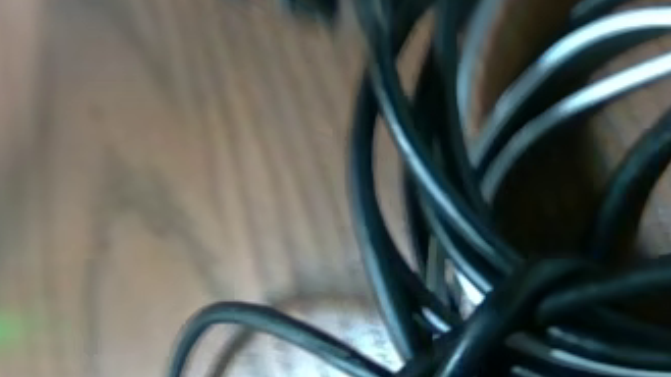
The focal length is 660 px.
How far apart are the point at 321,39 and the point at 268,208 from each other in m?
0.044

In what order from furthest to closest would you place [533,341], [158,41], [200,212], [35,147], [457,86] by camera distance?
[35,147] > [158,41] > [200,212] > [457,86] > [533,341]

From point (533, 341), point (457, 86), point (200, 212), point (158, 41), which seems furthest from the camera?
point (158, 41)

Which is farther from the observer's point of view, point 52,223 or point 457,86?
point 52,223

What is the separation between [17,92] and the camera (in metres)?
0.251

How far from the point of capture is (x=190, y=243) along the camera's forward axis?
18.1cm

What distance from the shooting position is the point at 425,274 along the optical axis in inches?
4.92

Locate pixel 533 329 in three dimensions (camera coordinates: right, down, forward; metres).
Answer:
(0.027, 0.019, 0.090)

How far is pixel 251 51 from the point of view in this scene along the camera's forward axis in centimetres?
18.1

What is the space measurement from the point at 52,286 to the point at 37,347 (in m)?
0.021

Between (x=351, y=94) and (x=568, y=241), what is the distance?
0.203ft

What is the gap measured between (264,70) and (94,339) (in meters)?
0.097

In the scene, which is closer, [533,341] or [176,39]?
[533,341]

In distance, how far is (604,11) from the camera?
0.121 metres

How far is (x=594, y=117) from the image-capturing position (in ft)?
0.407

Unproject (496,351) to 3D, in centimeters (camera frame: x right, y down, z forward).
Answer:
(2.1, 2.1, 8.5)

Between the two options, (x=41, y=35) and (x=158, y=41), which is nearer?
(x=158, y=41)

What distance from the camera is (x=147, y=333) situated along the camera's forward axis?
0.185m

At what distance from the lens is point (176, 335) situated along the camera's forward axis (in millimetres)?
179

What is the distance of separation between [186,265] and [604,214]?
110 millimetres

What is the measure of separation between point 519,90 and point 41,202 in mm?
173

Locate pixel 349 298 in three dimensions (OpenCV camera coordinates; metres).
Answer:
(0.003, 0.025, 0.148)

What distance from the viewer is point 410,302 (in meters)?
0.112
